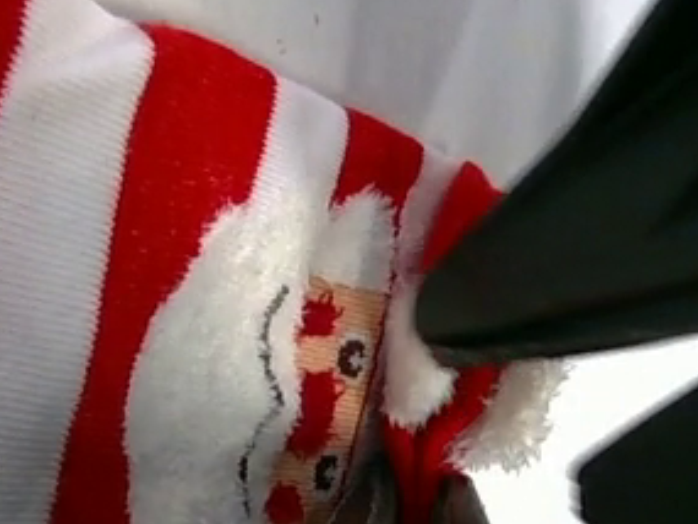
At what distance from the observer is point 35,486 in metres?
0.096

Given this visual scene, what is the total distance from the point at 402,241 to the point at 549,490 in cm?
8.0

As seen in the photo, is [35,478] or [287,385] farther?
[287,385]

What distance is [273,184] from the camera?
0.387 feet

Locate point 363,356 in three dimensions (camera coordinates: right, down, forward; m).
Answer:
(0.002, 0.014, 0.137)

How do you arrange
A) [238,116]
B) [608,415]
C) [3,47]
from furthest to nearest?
[608,415]
[238,116]
[3,47]

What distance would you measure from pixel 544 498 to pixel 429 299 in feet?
0.279

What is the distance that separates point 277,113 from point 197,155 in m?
0.014

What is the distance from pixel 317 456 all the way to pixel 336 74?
52 mm

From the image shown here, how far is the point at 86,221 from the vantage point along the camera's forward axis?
98mm

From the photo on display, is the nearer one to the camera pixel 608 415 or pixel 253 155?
pixel 253 155

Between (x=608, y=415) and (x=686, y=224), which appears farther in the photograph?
(x=608, y=415)

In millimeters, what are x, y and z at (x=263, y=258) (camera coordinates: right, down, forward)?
(-10, 0, 120)

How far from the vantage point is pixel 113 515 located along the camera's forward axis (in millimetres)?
104

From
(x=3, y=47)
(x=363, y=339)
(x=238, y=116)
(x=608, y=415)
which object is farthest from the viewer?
(x=608, y=415)

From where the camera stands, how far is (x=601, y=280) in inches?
4.11

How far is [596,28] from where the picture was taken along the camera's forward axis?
0.598ft

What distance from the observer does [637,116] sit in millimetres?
119

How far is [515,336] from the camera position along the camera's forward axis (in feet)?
0.367

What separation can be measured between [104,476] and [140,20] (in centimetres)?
5.1

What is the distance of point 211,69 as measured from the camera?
0.351ft

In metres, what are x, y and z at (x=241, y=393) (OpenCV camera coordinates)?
(-0.013, 0.016, 0.120)
